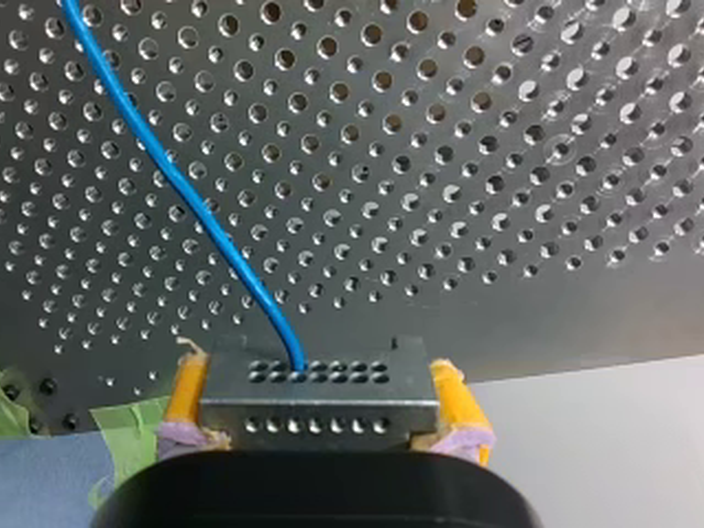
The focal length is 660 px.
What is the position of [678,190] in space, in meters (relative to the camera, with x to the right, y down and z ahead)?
(0.150, -0.034, 0.317)

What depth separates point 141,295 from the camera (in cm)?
37.4

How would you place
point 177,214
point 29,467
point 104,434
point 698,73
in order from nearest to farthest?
point 698,73
point 177,214
point 104,434
point 29,467

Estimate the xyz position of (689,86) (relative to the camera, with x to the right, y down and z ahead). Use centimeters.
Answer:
(14.2, -7.4, 29.2)

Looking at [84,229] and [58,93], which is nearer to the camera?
[58,93]

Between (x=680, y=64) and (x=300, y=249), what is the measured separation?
19.0 centimetres

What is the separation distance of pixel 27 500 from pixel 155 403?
24.9 centimetres

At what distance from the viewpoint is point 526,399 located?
15.22 inches

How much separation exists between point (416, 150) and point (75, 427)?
29.3cm

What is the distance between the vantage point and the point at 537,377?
377 millimetres

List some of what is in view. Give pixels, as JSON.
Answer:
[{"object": "blue cable", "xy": [172, 174]}, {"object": "grey connector block", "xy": [315, 419]}]

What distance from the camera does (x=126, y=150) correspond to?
1.081 feet

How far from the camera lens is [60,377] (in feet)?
1.351

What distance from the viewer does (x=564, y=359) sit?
36.8 centimetres

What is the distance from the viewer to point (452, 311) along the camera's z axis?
14.14 inches

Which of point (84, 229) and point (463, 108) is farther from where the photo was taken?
point (84, 229)

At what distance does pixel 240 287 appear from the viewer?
1.213ft

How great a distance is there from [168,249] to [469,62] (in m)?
0.181
